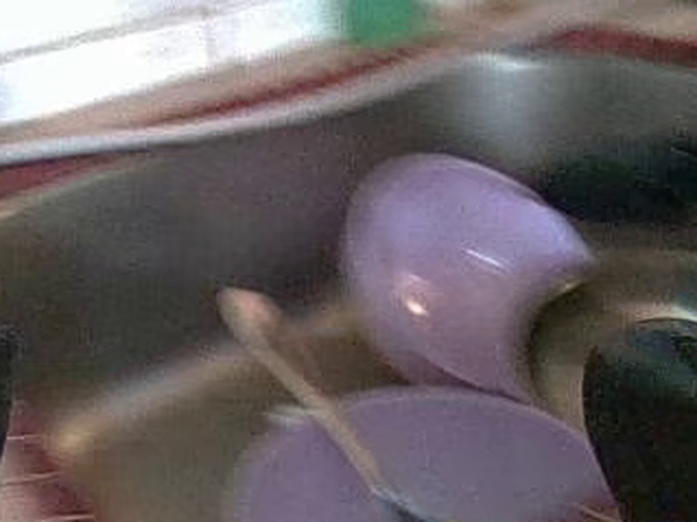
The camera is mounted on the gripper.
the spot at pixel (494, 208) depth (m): 0.526
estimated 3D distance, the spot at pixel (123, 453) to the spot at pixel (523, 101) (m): 0.326
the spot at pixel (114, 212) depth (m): 0.452
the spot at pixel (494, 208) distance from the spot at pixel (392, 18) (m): 0.143
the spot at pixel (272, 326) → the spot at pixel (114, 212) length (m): 0.117
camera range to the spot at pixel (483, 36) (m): 0.560
